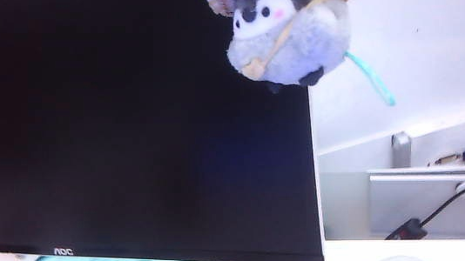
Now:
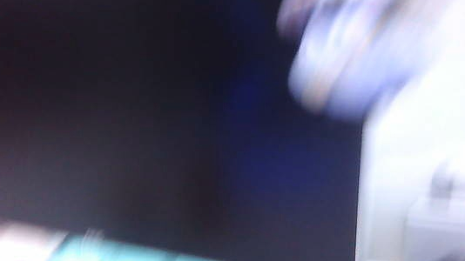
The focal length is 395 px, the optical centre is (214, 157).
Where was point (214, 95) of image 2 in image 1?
[164, 89]
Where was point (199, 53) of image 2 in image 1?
[143, 50]
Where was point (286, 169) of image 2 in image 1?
[243, 153]
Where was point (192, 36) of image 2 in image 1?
[133, 33]
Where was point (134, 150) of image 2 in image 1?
[93, 153]
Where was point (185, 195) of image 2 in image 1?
[150, 191]
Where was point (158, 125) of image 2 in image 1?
[114, 126]
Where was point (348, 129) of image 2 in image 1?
[295, 107]
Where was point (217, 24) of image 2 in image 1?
[156, 19]
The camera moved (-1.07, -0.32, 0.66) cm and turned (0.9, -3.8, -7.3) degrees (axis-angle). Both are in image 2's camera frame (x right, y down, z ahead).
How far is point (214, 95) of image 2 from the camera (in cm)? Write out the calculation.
Match in image 1: (164, 89)
Lens distortion: small
Corrected for the turn = (164, 89) rotated by (-0.9, 3.8, 7.3) degrees = (199, 92)
Shift in x = 199 - 214 = -15 px
Pixels from centre = 199 - 214 = -15 px
Depth = (focal length * move right - pixels from centre * move ahead) / shift = (395 * (-1.07) - (-15) * 0.66) / (-15) = (-422.65 - (-9.9)) / (-15) = -412.75 / (-15) = 27.5 cm
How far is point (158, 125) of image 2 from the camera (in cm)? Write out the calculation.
Match in image 1: (114, 126)
Lens distortion: small
Corrected for the turn = (114, 126) rotated by (-0.9, 3.8, 7.3) degrees = (146, 122)
Shift in x = 146 - 158 = -12 px
Pixels from centre = 146 - 214 = -68 px
Depth = (focal length * move right - pixels from centre * move ahead) / shift = (395 * (-1.07) - (-68) * 0.66) / (-12) = (-422.65 - (-44.88)) / (-12) = -377.77 / (-12) = 31.5 cm
